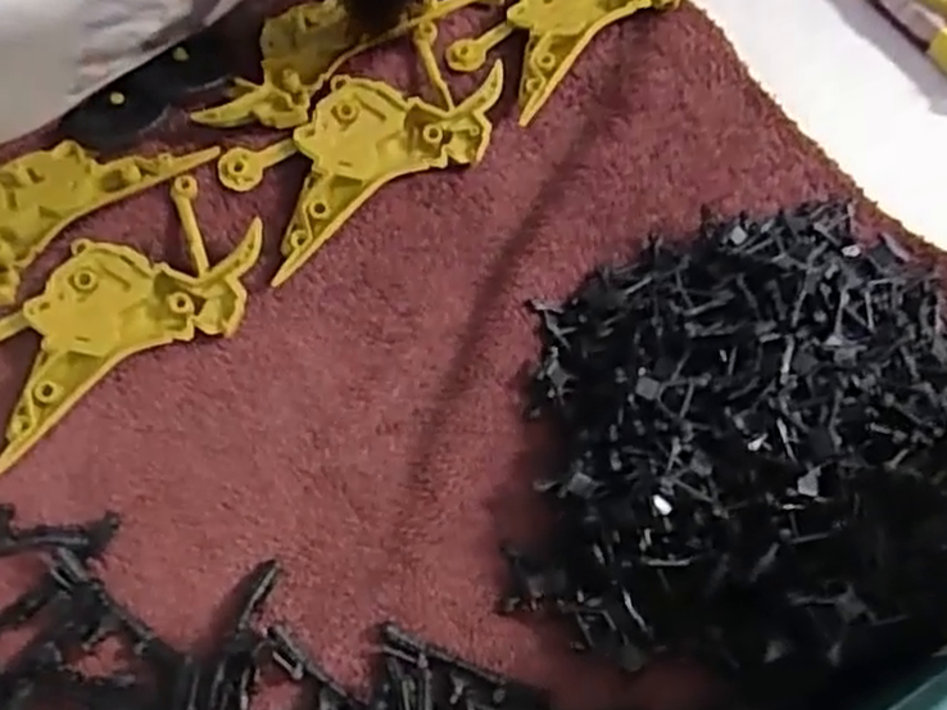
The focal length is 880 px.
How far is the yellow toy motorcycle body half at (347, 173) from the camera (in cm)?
30.2
